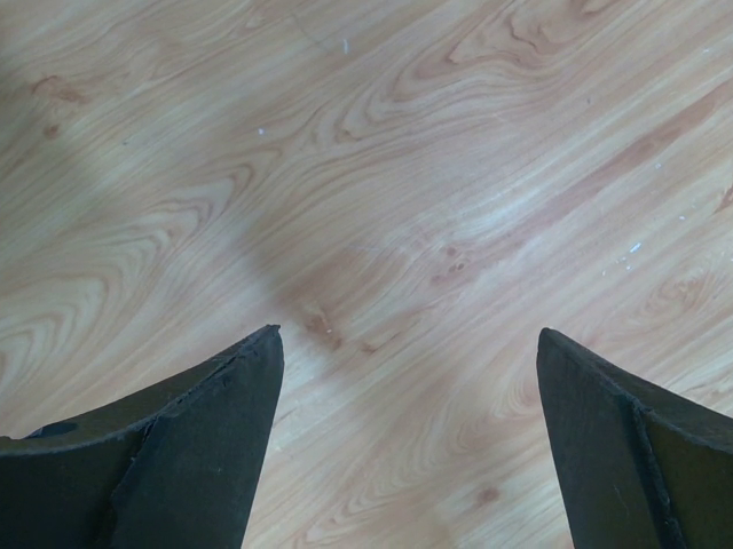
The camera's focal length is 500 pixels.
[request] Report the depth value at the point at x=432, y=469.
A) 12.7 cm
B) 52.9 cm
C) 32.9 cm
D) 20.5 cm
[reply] C
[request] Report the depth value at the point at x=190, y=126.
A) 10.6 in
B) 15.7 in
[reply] A
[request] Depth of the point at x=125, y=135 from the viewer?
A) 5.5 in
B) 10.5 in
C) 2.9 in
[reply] B
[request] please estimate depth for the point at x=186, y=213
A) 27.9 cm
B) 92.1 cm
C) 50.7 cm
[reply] A
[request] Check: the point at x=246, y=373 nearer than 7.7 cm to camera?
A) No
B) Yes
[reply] A
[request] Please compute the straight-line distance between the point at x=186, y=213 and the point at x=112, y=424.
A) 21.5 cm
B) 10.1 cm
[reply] A
